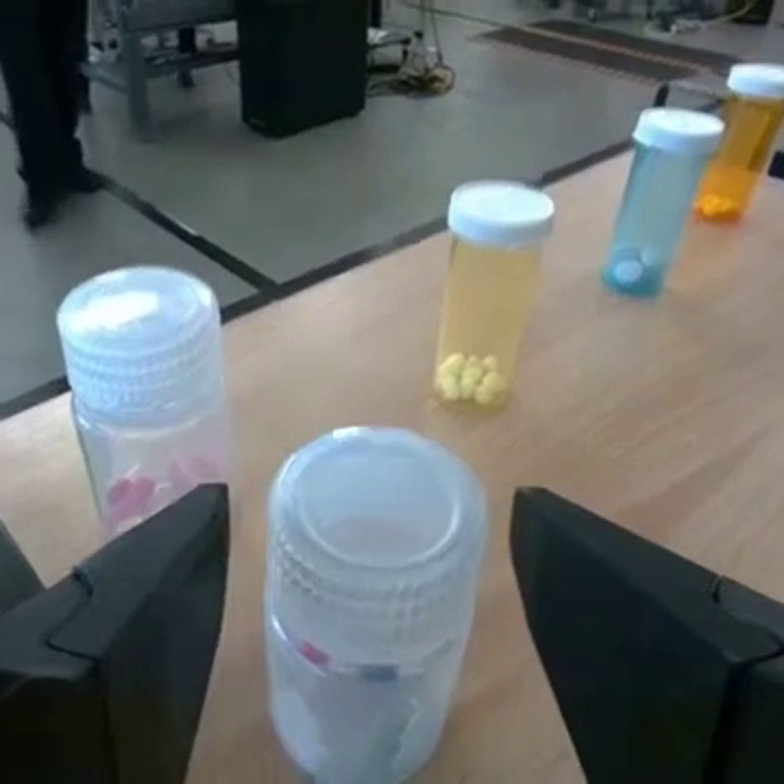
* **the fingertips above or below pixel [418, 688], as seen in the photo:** Above.
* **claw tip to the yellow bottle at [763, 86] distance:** 11.1 inches.
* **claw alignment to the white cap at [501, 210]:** Right: 1.4 inches; up: 1.5 inches.
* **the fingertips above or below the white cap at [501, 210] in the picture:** Below.
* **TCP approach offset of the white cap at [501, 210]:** 3.4 inches.
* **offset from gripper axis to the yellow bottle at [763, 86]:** Right: 6.6 inches; up: 3.1 inches.
